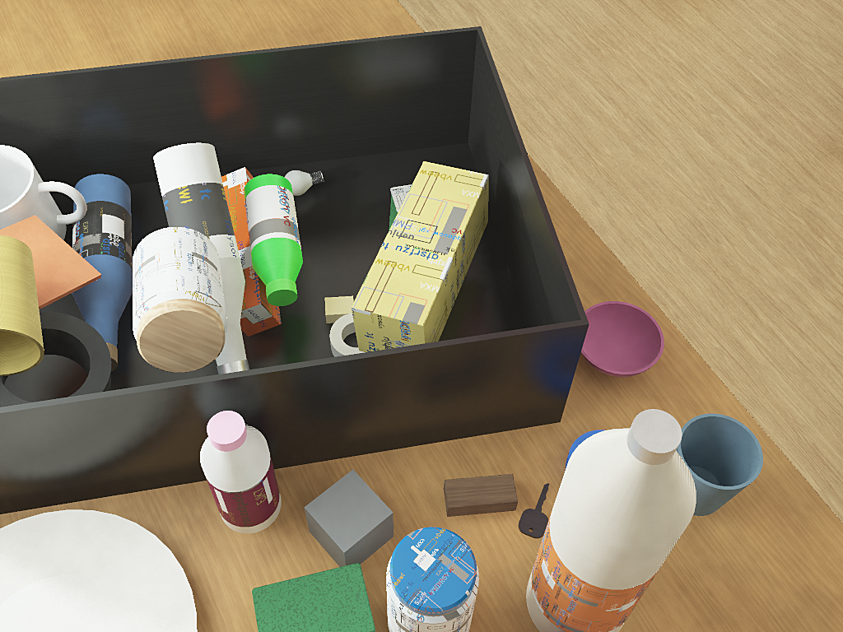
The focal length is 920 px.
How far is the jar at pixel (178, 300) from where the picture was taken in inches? Roughly 29.6 inches.
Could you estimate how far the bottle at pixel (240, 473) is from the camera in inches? 29.6 inches.
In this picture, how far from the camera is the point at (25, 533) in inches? It's 32.0 inches away.
